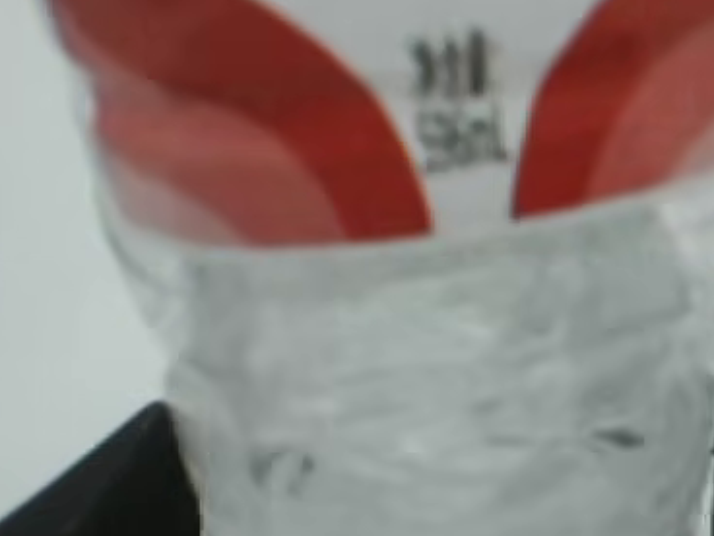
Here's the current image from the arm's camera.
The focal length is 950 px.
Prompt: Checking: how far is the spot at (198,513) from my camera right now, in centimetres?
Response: about 12.3 cm

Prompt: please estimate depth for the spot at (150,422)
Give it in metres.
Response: about 0.112 m

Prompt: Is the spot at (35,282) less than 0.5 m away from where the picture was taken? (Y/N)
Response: Y

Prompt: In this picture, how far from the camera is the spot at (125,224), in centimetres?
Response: about 27.3 cm

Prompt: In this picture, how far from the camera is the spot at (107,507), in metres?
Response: about 0.096 m

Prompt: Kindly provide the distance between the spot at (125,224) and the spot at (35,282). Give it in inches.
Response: about 1.4 in

